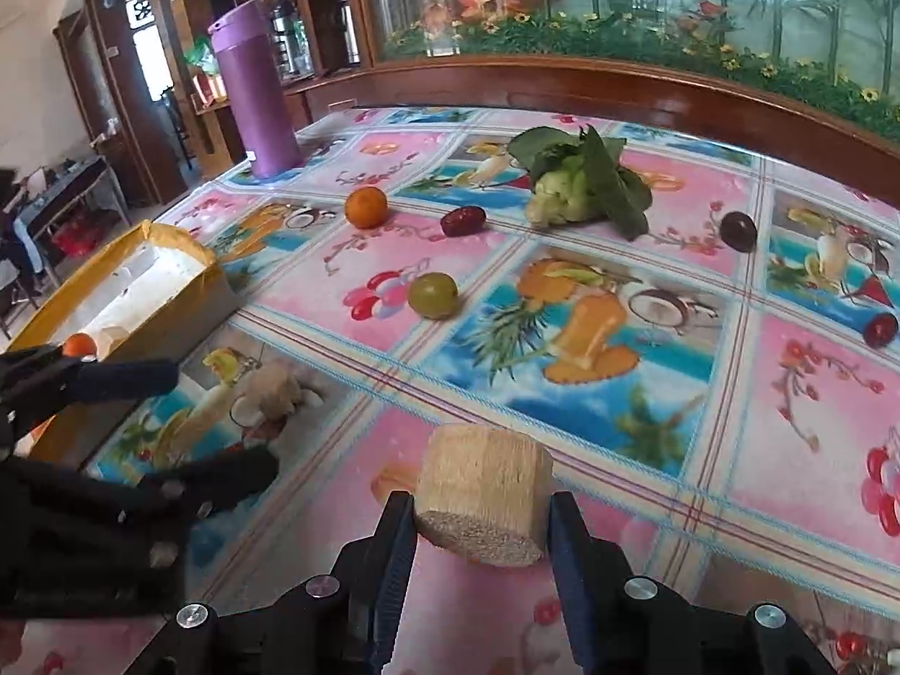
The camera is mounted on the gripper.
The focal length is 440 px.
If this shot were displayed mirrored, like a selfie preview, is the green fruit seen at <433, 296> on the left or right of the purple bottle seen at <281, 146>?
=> left
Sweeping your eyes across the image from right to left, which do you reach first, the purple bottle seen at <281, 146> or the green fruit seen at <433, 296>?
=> the green fruit
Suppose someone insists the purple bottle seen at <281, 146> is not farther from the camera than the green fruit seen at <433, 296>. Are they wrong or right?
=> wrong
